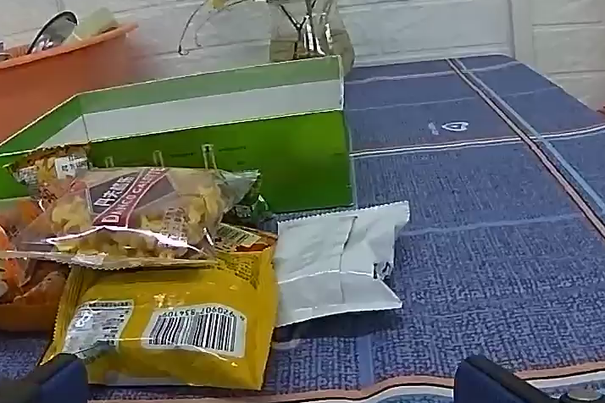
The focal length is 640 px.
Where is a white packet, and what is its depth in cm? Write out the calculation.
Position in the image: (335, 260)
Endpoints: (276, 273), (393, 256)
Apparent size = √((393 - 276)² + (273 - 256)²) = 118 px
Physical size ≈ 5.9 cm
Distance = focal length · physical size / apparent size = 640 · 5.9 / 118 = 32.0 cm
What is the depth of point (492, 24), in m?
0.846
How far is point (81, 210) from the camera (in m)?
0.303
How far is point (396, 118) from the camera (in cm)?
61.1
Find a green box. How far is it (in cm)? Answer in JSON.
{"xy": [302, 96], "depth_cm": 60.5}
